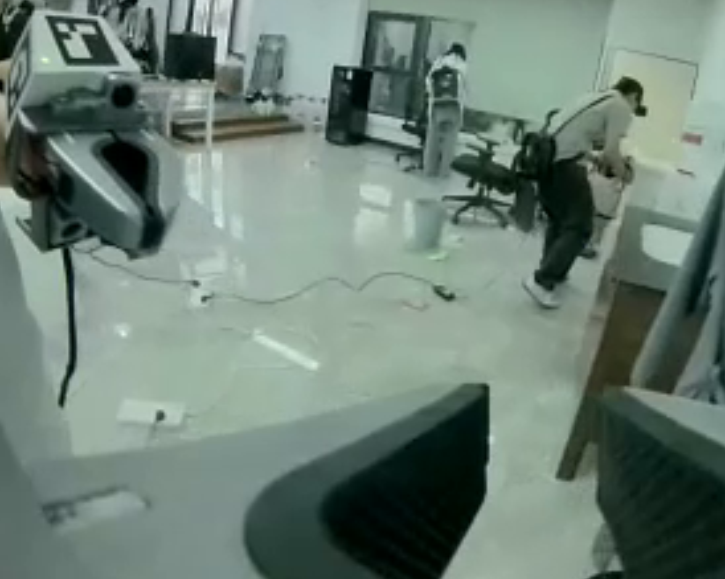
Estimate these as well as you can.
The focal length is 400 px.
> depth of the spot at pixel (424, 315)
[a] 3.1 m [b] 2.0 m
[b]
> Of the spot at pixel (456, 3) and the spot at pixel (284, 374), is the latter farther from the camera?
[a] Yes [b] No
[b]
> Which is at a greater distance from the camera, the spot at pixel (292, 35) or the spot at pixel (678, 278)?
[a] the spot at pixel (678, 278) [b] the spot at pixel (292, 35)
[b]
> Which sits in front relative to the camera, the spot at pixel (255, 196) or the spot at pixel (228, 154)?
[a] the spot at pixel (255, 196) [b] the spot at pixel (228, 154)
[a]
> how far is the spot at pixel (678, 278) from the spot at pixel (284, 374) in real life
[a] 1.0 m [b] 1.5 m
[b]
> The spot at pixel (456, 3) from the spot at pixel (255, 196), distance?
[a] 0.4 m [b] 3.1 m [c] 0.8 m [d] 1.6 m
[b]
